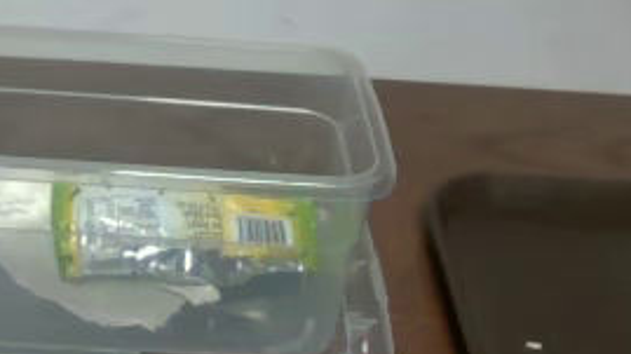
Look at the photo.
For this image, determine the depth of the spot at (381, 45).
617 mm.

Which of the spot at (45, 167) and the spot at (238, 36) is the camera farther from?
The spot at (238, 36).

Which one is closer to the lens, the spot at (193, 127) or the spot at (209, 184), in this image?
The spot at (209, 184).

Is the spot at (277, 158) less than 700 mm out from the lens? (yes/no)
Yes.

